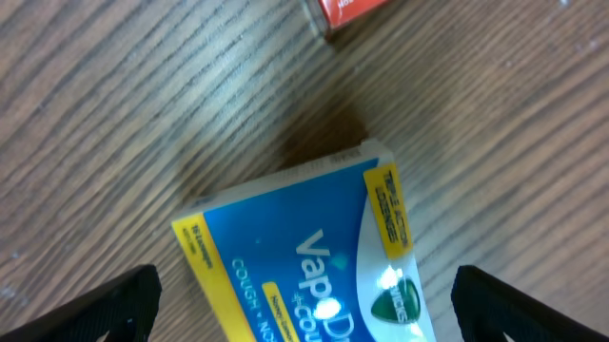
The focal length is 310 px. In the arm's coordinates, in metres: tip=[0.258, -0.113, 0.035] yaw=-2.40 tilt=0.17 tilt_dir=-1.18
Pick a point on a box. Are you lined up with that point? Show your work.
Box: pixel (295, 240)
Where the gripper would land: (298, 256)
Gap right in the picture ≈ -0.001 m
Gap up in the picture ≈ 0.006 m
Picture right, in the arm's axes = (cos(yaw), sin(yaw)) = (cos(-2.40), sin(-2.40)) = (-0.737, -0.675)
Picture up, in the arm's axes = (-sin(yaw), cos(yaw)) = (0.675, -0.737)
Move = gap right · picture right + gap up · picture up = -0.001 · (-0.737, -0.675) + 0.006 · (0.675, -0.737) = (0.005, -0.004) m
New position = tip + move = (0.258, -0.113) + (0.005, -0.004) = (0.263, -0.117) m
Length of the move = √(0.005² + (-0.004)²) = 0.006 m
Lined up (within 0.02 m)? 0.006 < 0.02, so yes
